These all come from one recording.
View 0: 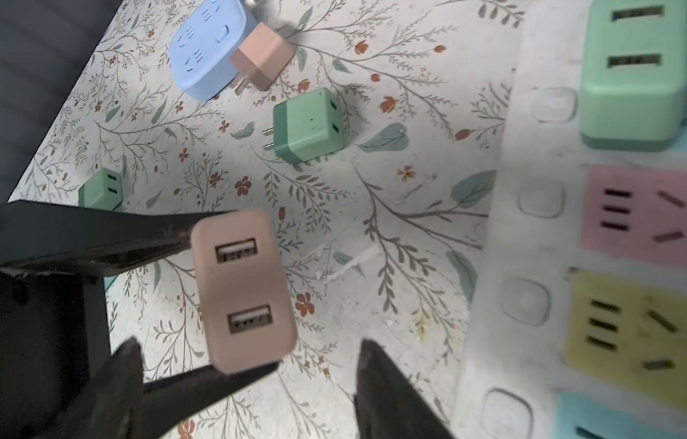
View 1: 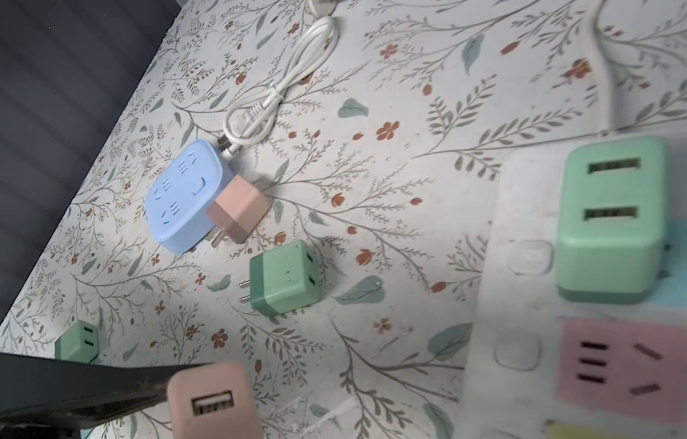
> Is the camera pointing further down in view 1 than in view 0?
No.
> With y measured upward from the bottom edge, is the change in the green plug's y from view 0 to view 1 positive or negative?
Negative.
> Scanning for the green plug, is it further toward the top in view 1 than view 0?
No.
